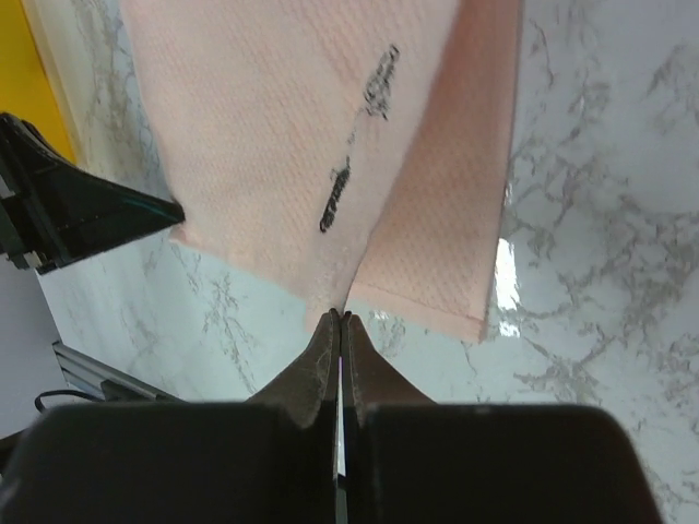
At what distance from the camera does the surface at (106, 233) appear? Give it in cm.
29.3cm
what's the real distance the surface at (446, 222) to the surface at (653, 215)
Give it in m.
0.076m
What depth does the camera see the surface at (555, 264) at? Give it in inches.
6.7in
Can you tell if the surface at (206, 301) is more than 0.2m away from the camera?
yes
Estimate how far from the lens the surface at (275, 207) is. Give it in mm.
254mm
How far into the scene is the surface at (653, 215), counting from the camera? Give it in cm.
14.4cm
